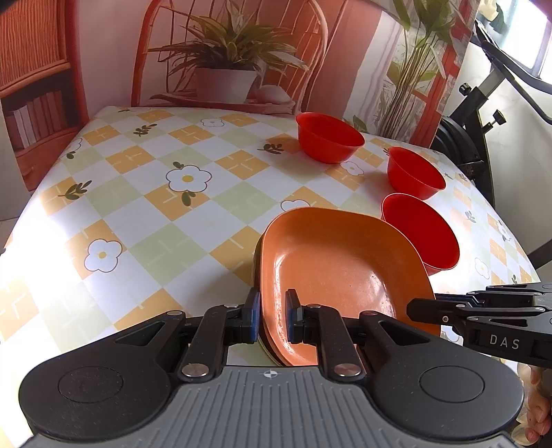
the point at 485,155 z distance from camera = 642 mm.
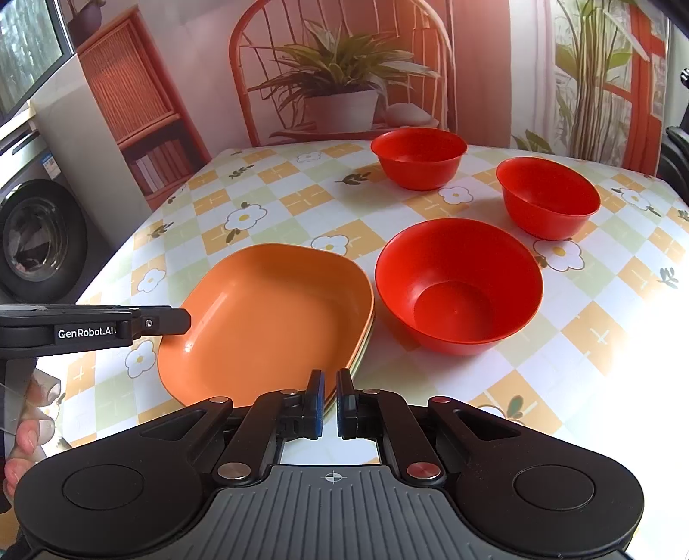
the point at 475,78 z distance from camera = 440 mm.
